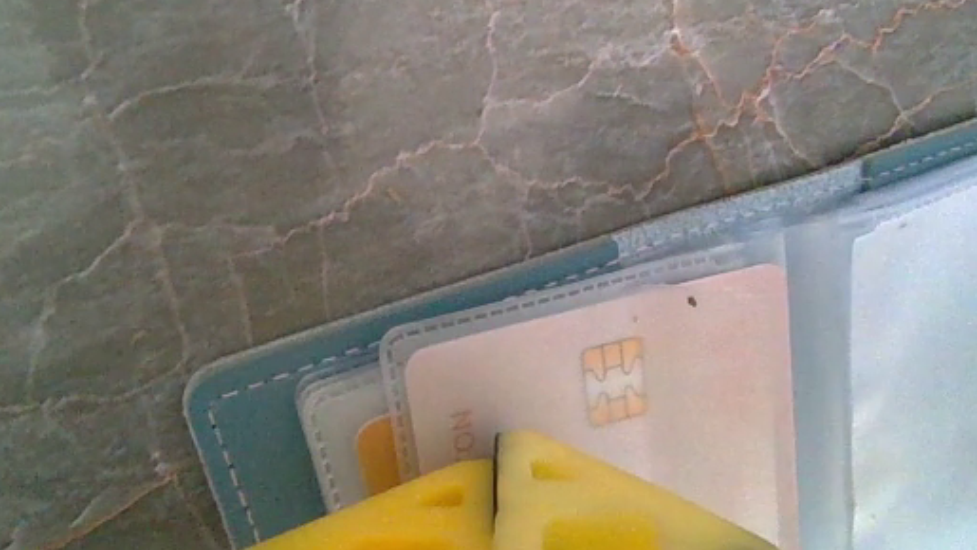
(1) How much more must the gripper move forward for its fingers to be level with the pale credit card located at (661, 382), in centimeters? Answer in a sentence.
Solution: The approach depth from the fingertips to the pale credit card located at (661, 382) is about 1.2 cm.
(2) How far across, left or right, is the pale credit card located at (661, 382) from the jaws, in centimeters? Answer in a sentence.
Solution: Lining my fingers up with the pale credit card located at (661, 382) takes a sideways move of 2.2 cm to the right.
